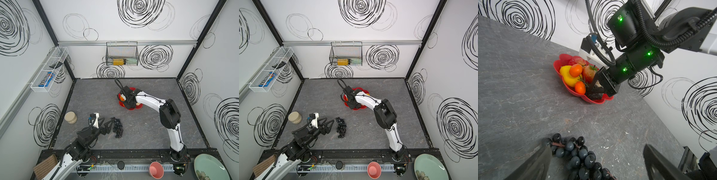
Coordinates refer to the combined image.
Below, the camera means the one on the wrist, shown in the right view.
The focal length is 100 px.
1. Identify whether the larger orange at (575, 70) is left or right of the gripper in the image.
left
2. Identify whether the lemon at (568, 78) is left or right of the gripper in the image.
left
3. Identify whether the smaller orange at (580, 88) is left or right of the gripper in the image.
left
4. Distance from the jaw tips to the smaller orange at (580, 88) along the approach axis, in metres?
0.228
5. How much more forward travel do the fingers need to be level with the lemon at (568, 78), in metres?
0.253
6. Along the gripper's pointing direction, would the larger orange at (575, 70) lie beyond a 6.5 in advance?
yep
